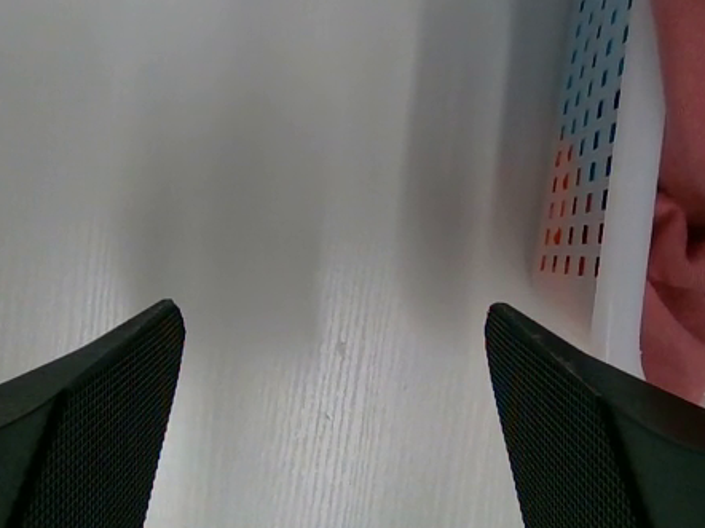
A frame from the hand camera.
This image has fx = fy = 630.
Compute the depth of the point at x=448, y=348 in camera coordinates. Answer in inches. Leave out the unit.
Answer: 10.3
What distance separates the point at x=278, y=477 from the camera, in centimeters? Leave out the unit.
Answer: 24.8
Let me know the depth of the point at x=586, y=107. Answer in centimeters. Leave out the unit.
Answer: 22.1
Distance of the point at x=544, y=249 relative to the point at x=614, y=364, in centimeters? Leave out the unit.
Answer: 9.4
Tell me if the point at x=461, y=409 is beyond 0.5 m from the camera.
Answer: No
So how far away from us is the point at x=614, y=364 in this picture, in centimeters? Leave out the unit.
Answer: 16.1
